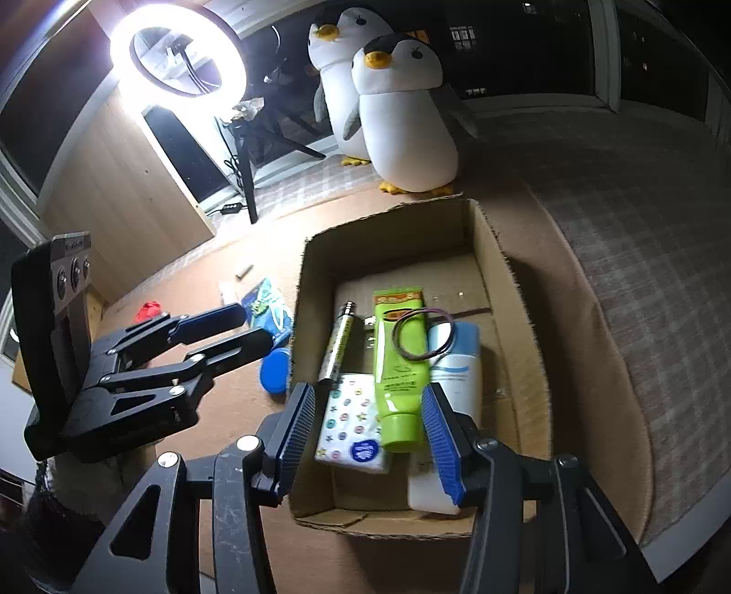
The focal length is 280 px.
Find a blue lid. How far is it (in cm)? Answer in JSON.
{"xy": [274, 372], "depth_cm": 27.9}
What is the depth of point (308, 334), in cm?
24.4
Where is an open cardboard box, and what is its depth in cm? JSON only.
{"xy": [498, 256], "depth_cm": 20.1}
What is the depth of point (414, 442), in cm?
16.5
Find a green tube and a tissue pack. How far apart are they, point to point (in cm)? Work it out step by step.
Green tube: at (398, 365), depth ≈ 21.3 cm
Tissue pack: at (350, 423), depth ≈ 20.1 cm
Offset across the image ≈ 5.6 cm
Depth offset = 21.3 - 20.1 = 1.2 cm
Straight-line distance = √(offset across the image² + depth offset²) = √(5.6² + 1.2²) = 5.7 cm
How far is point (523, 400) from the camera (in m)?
0.176
